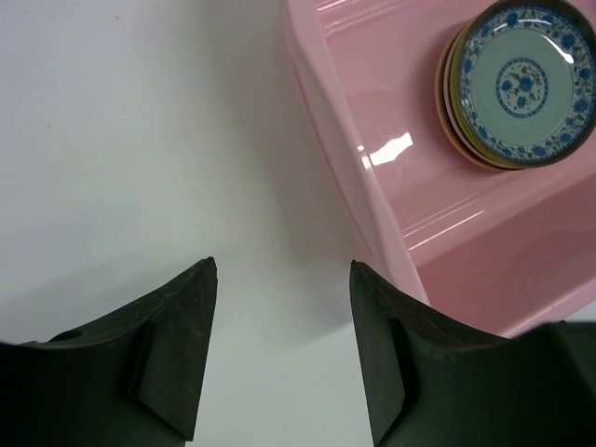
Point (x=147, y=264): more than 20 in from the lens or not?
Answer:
no
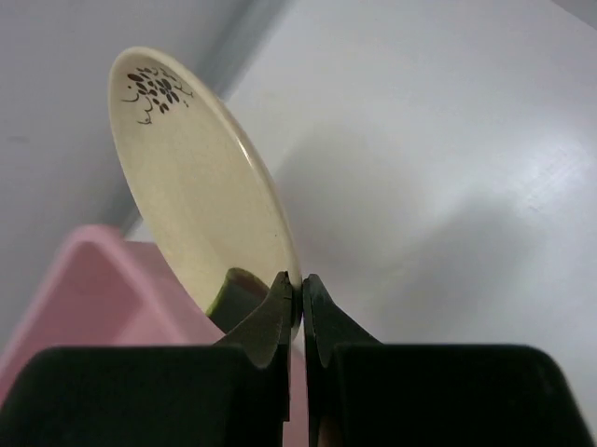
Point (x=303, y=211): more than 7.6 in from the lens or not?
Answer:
yes
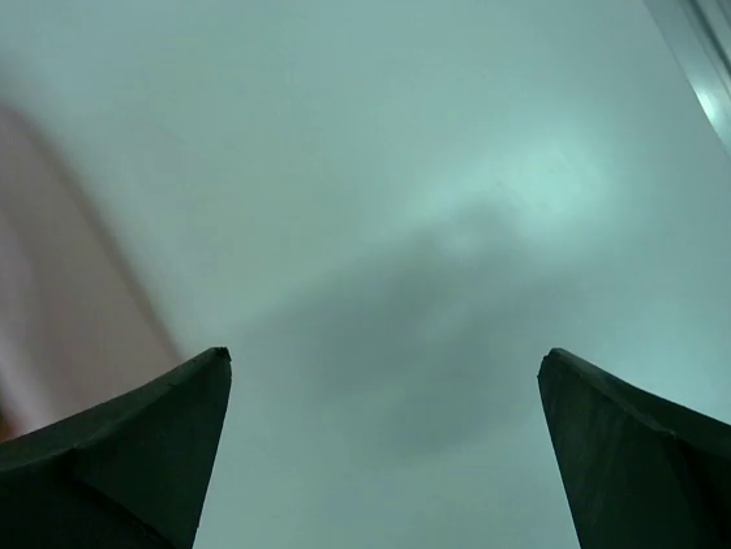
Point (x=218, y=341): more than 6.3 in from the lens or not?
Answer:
yes
